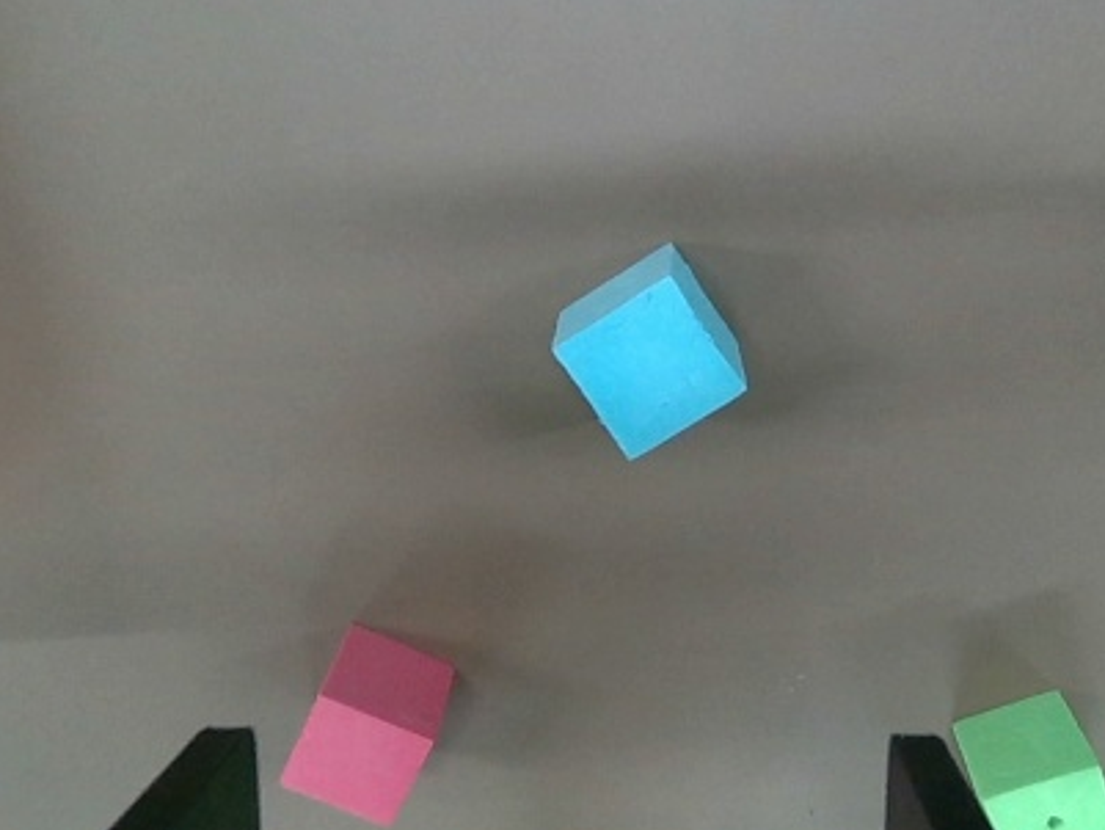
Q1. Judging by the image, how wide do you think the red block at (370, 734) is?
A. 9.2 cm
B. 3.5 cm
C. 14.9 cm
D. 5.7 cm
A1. D

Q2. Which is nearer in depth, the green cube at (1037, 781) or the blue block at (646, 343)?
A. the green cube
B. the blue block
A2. B

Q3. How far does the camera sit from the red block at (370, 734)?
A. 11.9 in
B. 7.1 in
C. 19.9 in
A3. C

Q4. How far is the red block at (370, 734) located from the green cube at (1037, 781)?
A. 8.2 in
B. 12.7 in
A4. B

